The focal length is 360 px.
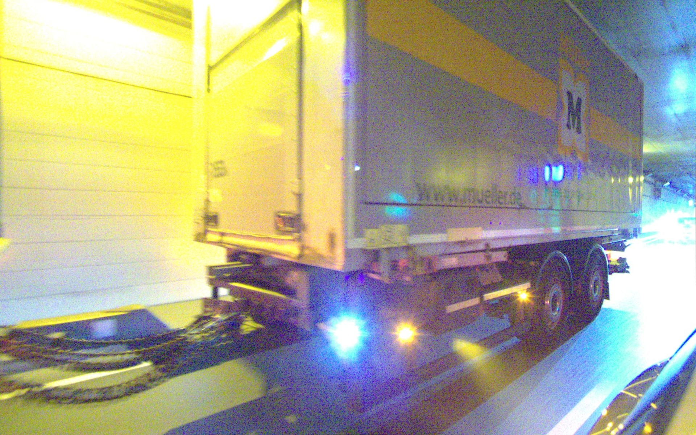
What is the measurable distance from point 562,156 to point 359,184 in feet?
10.5

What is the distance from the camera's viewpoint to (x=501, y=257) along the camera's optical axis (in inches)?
156

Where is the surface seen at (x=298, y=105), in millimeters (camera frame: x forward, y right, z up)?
(2288, -286, 658)

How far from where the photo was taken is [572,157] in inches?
167

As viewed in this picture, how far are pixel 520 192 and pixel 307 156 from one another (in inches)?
83.9

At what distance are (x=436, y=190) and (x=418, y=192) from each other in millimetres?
146

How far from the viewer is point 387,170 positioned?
206 cm

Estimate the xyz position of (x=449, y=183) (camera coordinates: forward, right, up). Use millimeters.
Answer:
(2441, 719, 191)

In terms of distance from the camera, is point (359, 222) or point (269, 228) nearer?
point (359, 222)

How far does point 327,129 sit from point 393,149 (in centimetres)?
40

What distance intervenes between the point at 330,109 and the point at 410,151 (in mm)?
629

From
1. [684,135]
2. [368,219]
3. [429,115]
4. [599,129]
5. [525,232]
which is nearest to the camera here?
[368,219]

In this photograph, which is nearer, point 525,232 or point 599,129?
point 525,232

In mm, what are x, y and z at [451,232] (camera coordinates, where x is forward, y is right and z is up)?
(2541, 764, -133)

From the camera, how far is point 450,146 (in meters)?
2.66

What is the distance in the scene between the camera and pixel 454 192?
2.53 m

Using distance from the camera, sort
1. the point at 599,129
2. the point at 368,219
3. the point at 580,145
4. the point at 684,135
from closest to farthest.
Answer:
the point at 368,219
the point at 580,145
the point at 599,129
the point at 684,135

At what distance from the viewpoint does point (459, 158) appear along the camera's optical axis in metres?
2.71

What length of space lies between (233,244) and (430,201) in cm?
164

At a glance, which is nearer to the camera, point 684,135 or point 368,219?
point 368,219

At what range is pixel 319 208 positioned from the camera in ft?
6.92

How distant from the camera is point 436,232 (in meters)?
2.56

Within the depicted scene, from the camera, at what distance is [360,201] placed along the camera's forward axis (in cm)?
203
